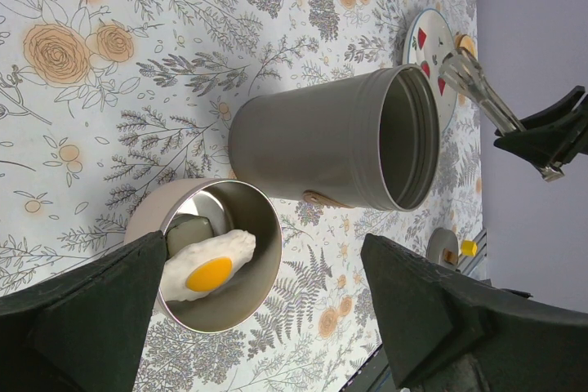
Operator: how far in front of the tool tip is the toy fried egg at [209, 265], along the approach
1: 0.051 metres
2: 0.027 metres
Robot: 1: 0.051 metres
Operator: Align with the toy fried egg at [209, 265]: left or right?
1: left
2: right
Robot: 1: left
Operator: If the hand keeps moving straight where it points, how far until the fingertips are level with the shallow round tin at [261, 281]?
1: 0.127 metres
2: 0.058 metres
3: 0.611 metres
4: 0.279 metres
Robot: 2: 0.058 metres
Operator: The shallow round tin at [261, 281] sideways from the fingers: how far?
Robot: 0.005 metres to the left
